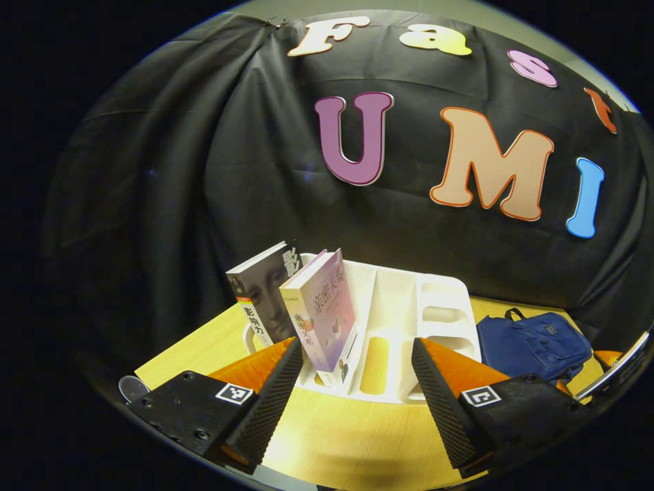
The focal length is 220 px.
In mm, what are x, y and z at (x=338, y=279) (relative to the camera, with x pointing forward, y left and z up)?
(367, -18, -67)

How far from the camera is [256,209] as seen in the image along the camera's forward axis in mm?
731

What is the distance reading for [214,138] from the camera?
1.906ft

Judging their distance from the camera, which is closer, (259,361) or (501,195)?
(259,361)

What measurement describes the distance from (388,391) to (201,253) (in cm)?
77.6

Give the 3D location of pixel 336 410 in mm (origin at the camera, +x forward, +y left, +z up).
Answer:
(269, -1, -317)

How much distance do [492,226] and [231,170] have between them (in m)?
0.828

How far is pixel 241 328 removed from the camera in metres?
0.455

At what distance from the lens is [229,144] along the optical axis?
604 mm

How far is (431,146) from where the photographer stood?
44.1 centimetres

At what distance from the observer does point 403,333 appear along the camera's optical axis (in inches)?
17.52

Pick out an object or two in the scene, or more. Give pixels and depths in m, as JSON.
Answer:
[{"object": "schoolbag", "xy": [532, 344], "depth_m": 0.291}, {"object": "white bookshelf", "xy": [395, 327], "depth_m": 0.462}]

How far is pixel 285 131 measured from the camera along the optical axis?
1.980 feet

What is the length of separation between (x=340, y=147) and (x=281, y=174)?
22.6 centimetres

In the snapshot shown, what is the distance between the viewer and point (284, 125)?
593mm

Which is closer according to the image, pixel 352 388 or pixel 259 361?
pixel 259 361

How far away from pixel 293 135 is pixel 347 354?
2.260 feet

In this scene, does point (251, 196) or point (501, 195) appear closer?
point (501, 195)
